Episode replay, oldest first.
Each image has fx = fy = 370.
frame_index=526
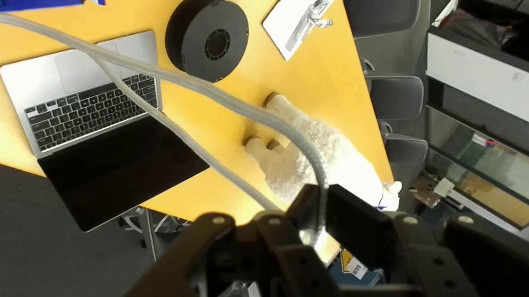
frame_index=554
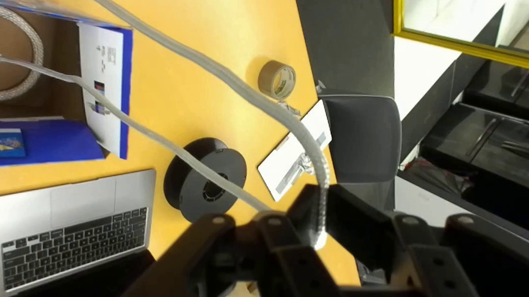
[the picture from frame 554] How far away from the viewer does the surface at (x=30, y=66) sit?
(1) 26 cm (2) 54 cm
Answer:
2
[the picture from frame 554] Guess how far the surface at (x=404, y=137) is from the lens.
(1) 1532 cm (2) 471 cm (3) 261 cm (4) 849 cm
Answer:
2
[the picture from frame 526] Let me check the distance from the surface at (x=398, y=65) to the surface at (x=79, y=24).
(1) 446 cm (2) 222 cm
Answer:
1
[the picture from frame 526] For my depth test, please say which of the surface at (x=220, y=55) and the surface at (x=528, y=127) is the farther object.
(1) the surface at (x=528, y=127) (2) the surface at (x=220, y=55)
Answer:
1
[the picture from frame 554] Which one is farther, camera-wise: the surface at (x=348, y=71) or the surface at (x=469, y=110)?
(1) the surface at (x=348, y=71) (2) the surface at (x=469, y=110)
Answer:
2
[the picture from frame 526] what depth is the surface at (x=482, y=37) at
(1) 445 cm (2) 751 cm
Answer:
1
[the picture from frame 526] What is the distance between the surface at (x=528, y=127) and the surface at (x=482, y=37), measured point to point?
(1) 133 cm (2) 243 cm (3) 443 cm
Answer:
1
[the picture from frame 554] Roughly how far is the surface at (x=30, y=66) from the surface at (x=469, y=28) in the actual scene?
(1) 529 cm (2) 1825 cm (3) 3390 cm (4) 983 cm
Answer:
1
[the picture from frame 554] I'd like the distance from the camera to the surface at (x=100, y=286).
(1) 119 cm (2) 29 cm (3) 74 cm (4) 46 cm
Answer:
3
